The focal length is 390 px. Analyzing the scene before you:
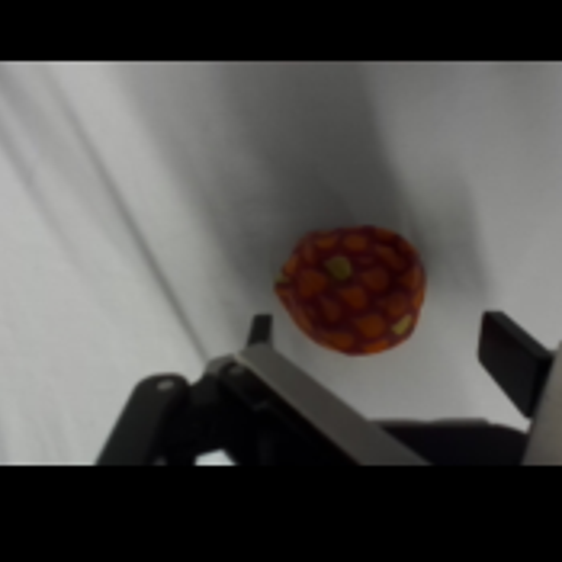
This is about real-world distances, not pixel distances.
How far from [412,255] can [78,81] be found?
18.1cm

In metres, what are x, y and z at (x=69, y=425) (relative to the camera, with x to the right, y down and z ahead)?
(-0.132, 0.090, 0.253)

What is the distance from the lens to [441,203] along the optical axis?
0.641 ft

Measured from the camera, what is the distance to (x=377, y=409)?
23.7cm

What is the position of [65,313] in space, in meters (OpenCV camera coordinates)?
(-0.122, 0.018, 0.229)

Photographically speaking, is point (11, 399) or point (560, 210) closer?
point (560, 210)

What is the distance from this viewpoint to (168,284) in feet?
0.72

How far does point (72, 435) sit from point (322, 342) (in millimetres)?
179

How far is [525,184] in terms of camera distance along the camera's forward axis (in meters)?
0.19

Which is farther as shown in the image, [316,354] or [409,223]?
[316,354]

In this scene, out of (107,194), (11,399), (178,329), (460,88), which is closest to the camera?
(460,88)

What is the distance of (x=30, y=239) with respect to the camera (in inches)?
8.49

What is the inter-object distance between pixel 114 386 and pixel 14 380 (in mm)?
60

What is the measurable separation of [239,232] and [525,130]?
15.1 cm

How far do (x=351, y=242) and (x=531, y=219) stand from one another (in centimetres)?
9.8

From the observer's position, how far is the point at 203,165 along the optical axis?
0.647 ft

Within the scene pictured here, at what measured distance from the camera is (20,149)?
201mm

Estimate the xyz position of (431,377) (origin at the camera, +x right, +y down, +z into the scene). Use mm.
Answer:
(89, 57, 228)

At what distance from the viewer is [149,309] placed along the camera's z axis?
225mm

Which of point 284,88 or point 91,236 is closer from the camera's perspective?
point 284,88

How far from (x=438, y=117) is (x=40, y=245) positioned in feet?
0.71

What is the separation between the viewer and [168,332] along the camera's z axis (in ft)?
0.75

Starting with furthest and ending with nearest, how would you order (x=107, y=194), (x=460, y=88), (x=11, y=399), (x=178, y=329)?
(x=11, y=399), (x=178, y=329), (x=107, y=194), (x=460, y=88)
